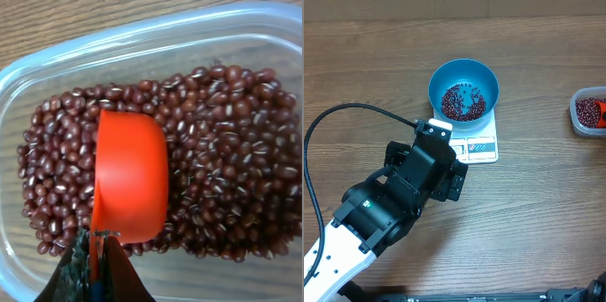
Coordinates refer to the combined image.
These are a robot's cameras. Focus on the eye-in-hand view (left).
- Checking: how far is the beans at (231, 168) from my camera right now?
- 5.4 inches.
- How much distance separates the camera from pixel (281, 243)?
- 5.0 inches.
- Please identify which of the orange plastic scoop at (130, 189) and pixel (11, 215) is nearest the camera.
- The orange plastic scoop at (130, 189).
- Give me the depth of pixel (248, 247).
- 5.3 inches.
- Which is closer: pixel (35, 188), pixel (89, 244)?
- Pixel (89, 244).
- dist the beans at (231, 168) to pixel (248, 247)?
- 1.4 inches.
- Depth estimate for pixel (221, 120), please.
- 5.3 inches.
